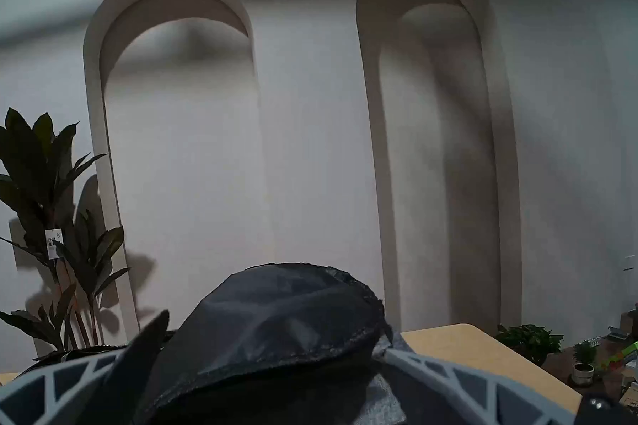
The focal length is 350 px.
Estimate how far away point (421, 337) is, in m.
0.60
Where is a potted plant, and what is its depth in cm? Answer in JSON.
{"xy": [534, 342], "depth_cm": 150.4}
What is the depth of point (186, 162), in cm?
174.2
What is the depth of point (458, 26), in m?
1.71
